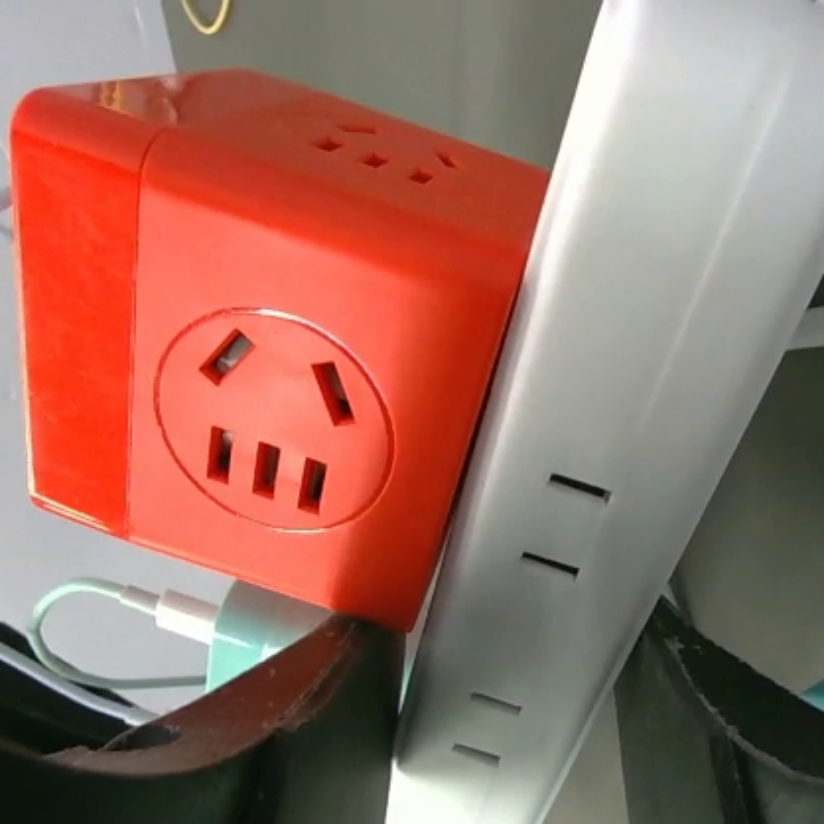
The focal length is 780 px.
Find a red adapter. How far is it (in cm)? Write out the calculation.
Pixel: (269, 267)
Edges: (21, 259), (482, 397)
Size in the image = √((482 − 21)² + (397 − 259)²) = 481 px
Real size ≈ 5.7 cm
Distance = focal length × real size ÷ size in the image = 780 × 5.7 ÷ 481 = 9.2 cm
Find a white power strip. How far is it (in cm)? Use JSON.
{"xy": [730, 129], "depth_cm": 7.2}
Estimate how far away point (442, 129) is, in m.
0.240
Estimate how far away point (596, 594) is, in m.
0.102
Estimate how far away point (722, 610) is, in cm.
19.8
